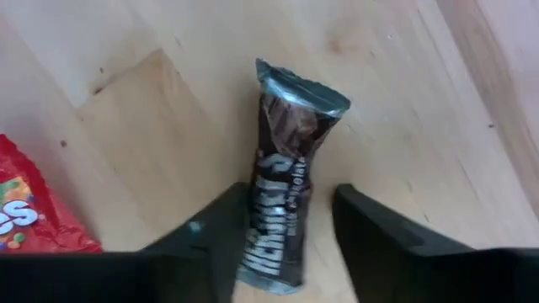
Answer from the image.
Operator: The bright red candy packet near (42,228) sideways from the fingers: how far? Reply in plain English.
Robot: In the left-right direction, the bright red candy packet near (42,228) is displaced from the claw by 10.1 centimetres left.
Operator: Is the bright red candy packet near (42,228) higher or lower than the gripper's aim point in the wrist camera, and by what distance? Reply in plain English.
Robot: The up/down move of the end effector in its own frame that lines it up with the bright red candy packet near (42,228) is 1.1 centimetres down.
